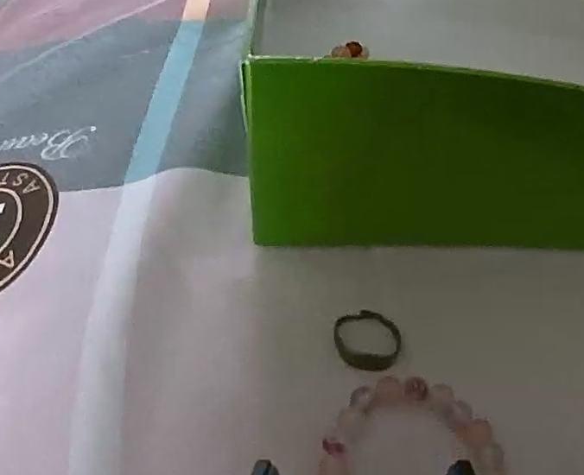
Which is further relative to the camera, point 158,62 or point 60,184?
point 158,62

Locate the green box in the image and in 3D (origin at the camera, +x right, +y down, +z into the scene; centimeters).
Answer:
[533, 180], at (7.7, -2.1, 16.0)

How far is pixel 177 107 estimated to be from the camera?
0.246 m

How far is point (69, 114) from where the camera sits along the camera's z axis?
0.813ft

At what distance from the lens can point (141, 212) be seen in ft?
0.650

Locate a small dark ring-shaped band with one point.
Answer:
(369, 342)

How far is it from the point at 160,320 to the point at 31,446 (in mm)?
57

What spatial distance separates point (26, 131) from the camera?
0.241 meters

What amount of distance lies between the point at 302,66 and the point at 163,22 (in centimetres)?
22.4

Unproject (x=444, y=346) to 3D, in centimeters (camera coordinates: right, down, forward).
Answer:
(4.8, 3.4, 16.0)

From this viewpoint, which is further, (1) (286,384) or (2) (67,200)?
(2) (67,200)

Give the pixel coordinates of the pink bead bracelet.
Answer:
(412, 474)

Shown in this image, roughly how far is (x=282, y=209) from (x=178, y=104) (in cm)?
10.7

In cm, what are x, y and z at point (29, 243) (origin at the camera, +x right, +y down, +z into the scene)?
(-10.2, -0.2, 19.0)

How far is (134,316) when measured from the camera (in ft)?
0.548

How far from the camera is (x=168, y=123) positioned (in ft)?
0.777

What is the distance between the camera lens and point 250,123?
146mm

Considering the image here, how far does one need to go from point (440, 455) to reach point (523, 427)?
2.9 cm

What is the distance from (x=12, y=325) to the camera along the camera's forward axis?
16.6 centimetres

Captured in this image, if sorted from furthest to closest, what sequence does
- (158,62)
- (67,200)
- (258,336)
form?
1. (158,62)
2. (67,200)
3. (258,336)
